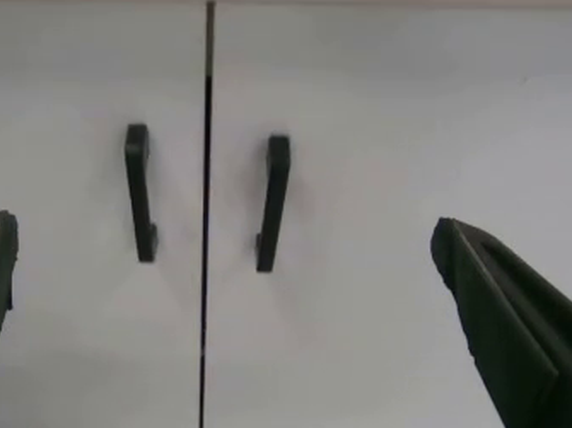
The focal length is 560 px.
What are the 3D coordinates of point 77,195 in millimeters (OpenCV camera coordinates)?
(-132, -12, 341)

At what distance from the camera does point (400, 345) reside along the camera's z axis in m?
0.457

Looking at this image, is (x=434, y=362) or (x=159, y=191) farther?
(x=434, y=362)

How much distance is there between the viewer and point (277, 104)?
294mm

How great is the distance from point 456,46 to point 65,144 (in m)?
0.211

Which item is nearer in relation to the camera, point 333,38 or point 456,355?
point 333,38

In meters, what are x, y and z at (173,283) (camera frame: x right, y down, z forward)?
(-0.081, 0.050, 0.395)

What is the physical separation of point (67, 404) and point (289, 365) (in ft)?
0.755

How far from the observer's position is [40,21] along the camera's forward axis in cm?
26.0

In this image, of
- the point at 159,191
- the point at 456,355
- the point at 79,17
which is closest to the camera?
the point at 79,17

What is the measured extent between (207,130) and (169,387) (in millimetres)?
283

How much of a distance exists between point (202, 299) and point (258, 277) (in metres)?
0.049

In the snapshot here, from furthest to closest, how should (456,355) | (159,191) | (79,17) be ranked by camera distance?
(456,355) > (159,191) > (79,17)

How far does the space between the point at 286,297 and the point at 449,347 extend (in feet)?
0.474

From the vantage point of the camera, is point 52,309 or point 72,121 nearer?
point 72,121

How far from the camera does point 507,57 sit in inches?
11.51

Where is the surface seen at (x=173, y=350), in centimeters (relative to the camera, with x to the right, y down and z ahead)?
(-9.3, 11.4, 45.4)

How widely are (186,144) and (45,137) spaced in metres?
0.085

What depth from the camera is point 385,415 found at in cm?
53.9

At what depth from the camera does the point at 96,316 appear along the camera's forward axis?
0.423 m

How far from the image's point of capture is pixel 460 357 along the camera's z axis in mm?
474

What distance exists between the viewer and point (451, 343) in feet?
1.510

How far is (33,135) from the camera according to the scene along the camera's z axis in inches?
12.21
